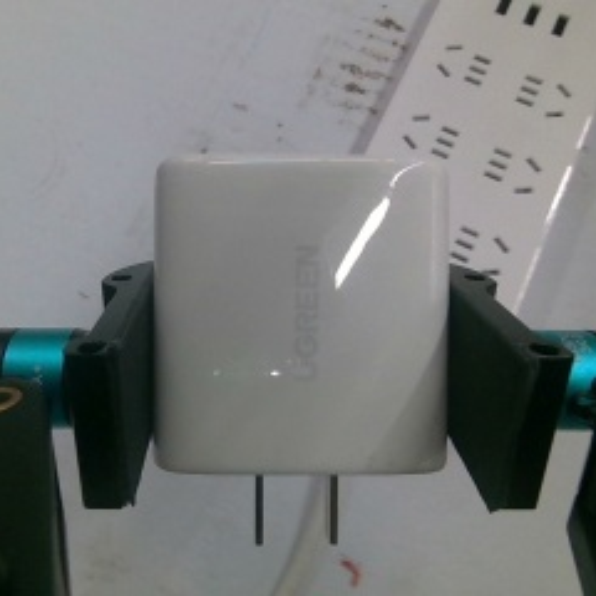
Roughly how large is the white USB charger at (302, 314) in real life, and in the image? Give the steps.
Physical span ≈ 5.4 cm
Edges: (302, 157), (302, 473)
Span in pixels = 473 - 157 = 316 px
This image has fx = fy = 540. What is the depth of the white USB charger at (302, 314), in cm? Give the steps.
Distance from the camera = focal length × physical span / span in pixels = 540 × 5.4 / 316 = 9.2 cm
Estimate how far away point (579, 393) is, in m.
0.082
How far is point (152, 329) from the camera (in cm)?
9.6
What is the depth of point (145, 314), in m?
0.092
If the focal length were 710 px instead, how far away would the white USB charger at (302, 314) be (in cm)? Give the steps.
Distance from the camera = focal length × physical span / span in pixels = 710 × 5.4 / 316 = 12.1 cm
